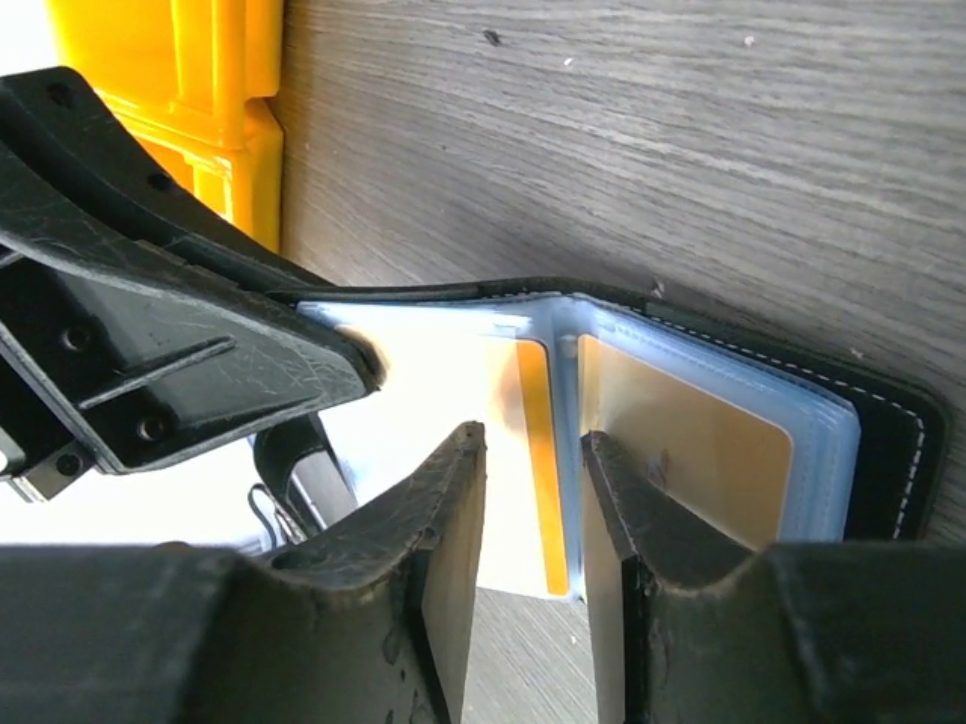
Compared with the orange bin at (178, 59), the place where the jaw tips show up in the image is lower.
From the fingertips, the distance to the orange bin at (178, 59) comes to 226 mm.
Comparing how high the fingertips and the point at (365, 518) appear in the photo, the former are higher.
